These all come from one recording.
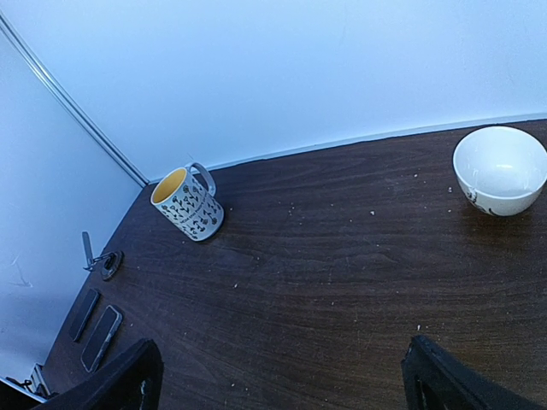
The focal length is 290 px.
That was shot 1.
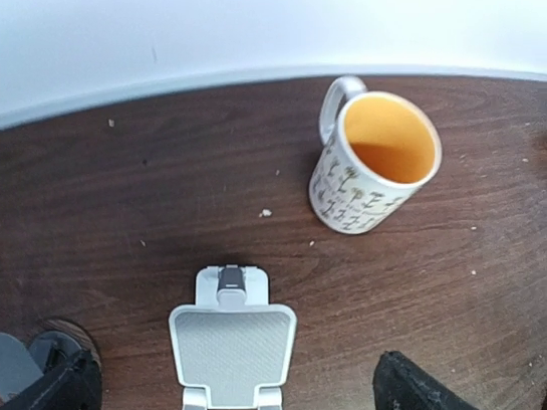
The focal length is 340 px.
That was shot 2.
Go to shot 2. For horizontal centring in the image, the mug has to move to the left.
